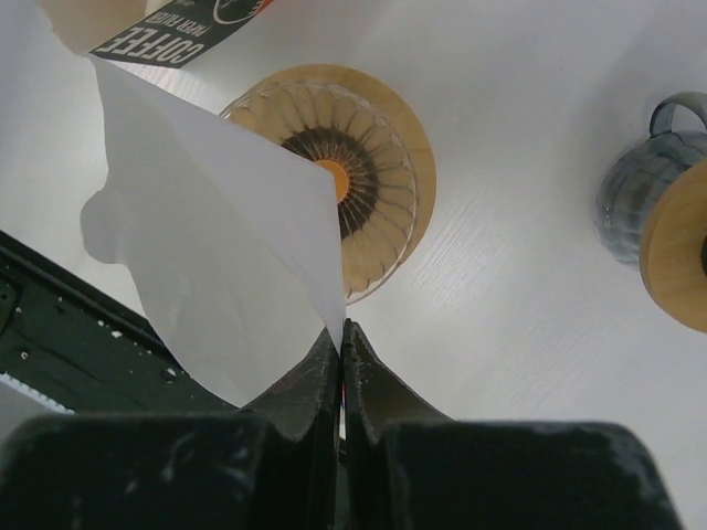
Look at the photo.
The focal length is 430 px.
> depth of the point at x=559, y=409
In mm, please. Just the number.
416
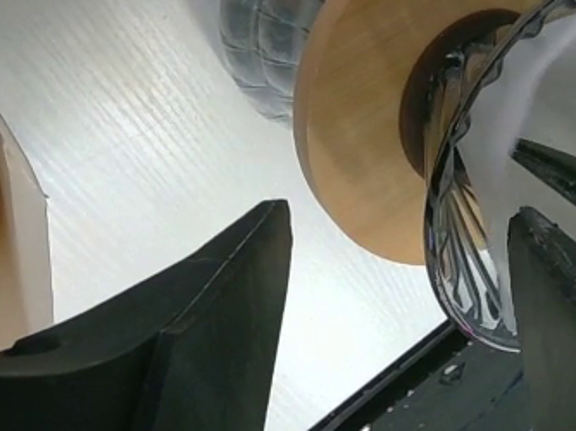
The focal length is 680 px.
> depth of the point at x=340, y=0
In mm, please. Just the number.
176
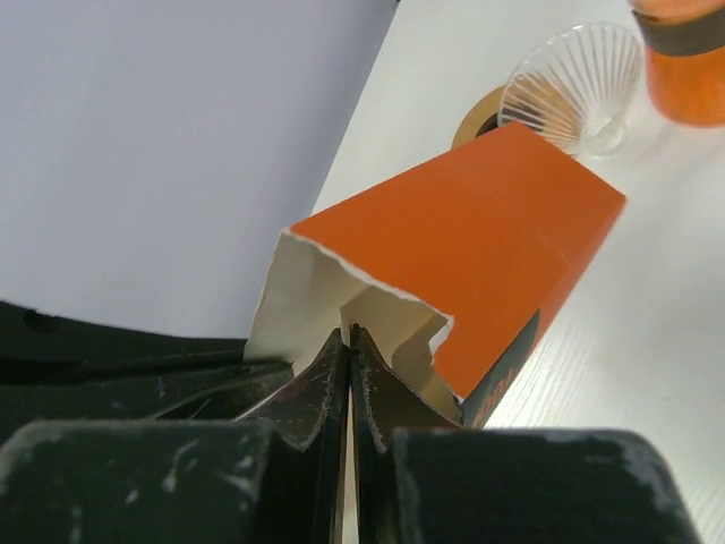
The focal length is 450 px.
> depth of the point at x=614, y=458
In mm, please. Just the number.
32
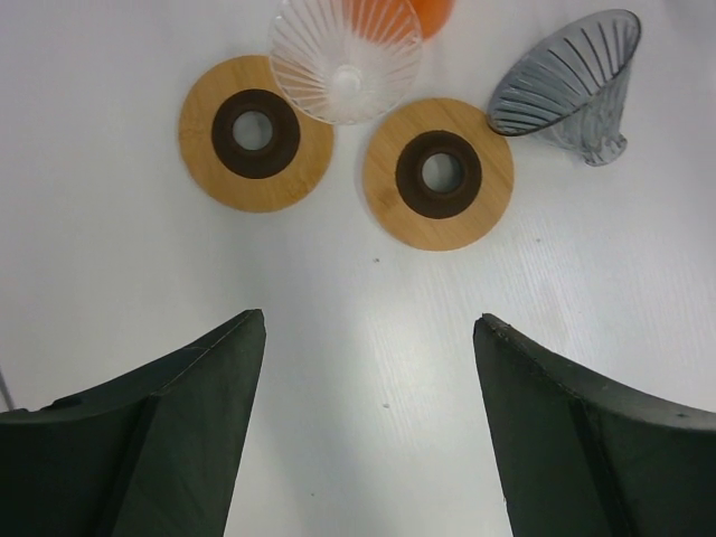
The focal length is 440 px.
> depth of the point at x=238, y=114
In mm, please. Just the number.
336
